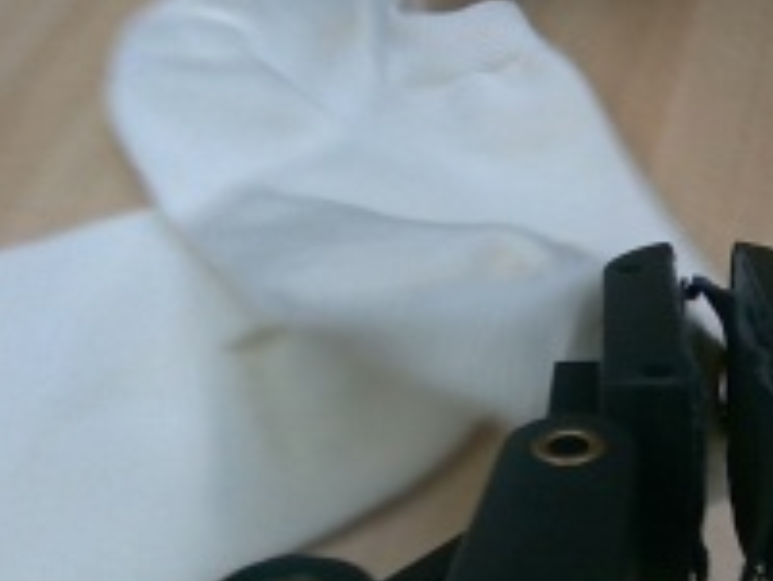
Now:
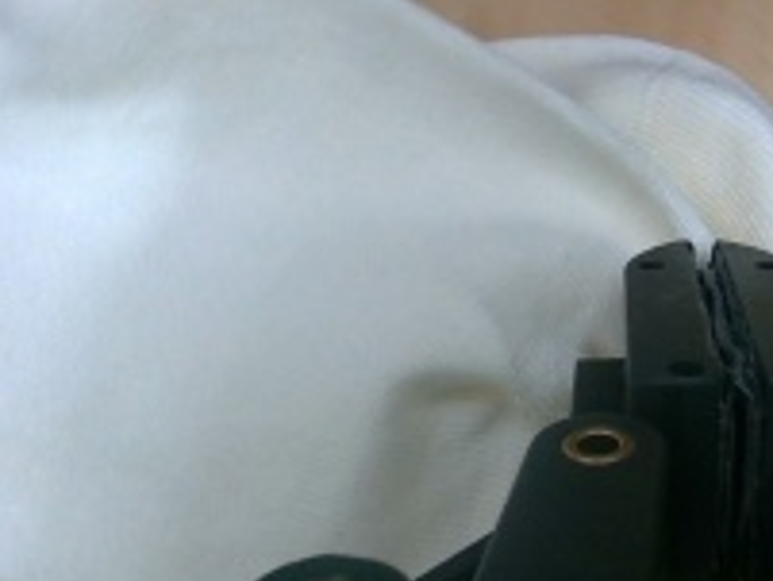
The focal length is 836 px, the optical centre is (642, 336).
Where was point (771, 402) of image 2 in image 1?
on the gripper
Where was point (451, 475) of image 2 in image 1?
out of view
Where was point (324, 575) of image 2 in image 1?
on the gripper
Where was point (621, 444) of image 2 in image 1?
on the gripper
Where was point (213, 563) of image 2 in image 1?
out of view
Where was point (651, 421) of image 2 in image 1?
on the gripper
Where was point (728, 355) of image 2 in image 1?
on the gripper
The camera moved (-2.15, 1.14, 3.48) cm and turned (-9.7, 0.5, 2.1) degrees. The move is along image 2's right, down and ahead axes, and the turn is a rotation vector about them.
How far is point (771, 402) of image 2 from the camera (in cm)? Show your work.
Match in image 1: it moves with the camera, so can't triangulate
Depth ≈ 7.8 cm
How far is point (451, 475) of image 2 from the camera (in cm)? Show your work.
Match in image 1: out of view, so can't triangulate
Depth ≈ 9.6 cm
